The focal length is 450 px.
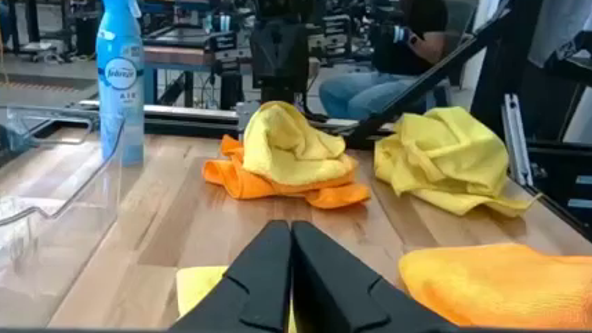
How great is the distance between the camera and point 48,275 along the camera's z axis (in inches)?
14.62

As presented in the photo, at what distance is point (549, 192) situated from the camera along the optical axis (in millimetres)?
816

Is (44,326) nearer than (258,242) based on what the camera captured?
No

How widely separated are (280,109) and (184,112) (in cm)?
32.7

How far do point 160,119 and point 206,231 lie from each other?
1.245 ft

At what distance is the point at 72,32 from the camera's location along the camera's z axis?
4630 millimetres

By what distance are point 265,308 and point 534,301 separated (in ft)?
0.90

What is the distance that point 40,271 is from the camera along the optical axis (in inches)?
14.71

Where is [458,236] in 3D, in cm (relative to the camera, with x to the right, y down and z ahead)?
(18.2, 7.9, 52.2)

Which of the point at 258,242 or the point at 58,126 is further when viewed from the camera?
the point at 58,126

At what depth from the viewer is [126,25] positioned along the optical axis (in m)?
0.55

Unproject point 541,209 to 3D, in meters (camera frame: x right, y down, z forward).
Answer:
(0.321, 0.056, 0.619)

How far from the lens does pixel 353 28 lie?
1.970 feet

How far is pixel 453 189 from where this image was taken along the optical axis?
0.60m

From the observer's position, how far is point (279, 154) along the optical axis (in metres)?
0.57

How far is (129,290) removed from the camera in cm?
36.7

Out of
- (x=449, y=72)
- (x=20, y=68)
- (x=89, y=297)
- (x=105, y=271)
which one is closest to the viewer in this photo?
(x=89, y=297)

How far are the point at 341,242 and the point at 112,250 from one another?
0.23m

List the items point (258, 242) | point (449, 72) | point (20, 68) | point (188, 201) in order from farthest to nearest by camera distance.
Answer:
point (20, 68)
point (449, 72)
point (188, 201)
point (258, 242)

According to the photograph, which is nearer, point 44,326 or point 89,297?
point 44,326

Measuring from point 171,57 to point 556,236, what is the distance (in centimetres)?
152.6

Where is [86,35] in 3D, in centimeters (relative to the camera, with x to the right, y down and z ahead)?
(-228.7, -143.1, 465.1)

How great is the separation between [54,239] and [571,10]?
3.02 m
